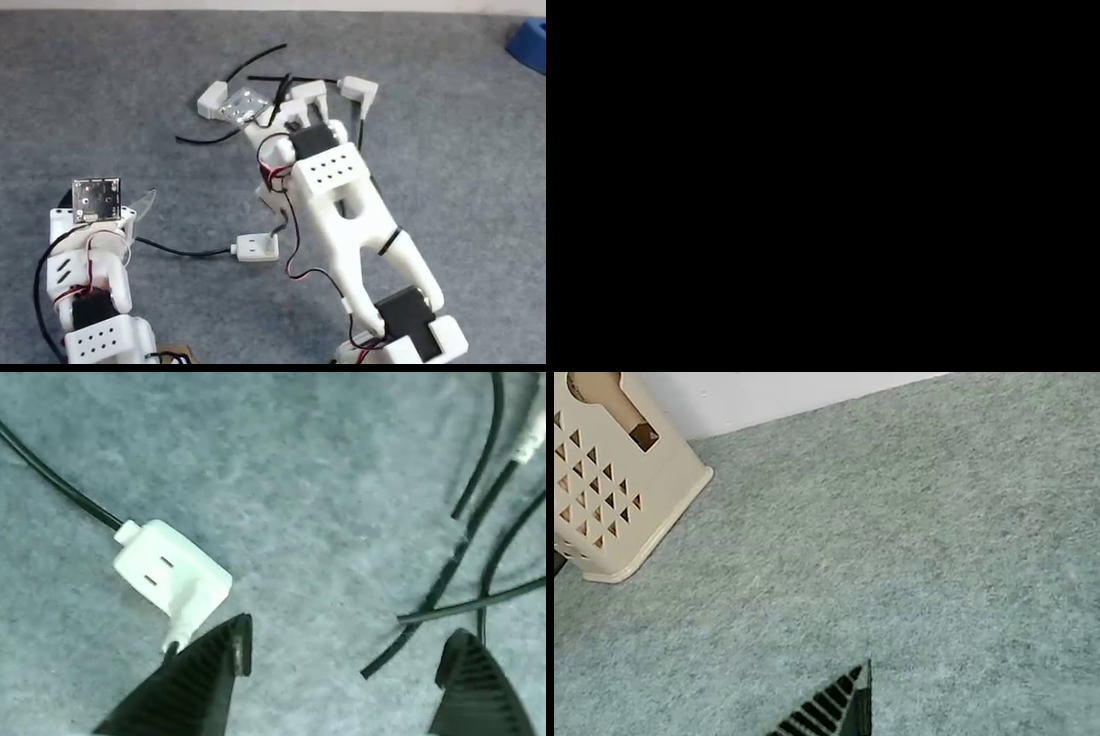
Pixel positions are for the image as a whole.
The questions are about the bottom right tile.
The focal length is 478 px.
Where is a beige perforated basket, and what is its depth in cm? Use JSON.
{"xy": [607, 465], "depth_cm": 36.7}
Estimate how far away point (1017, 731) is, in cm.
18.8
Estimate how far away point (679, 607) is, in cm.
33.1
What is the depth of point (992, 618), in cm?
22.7
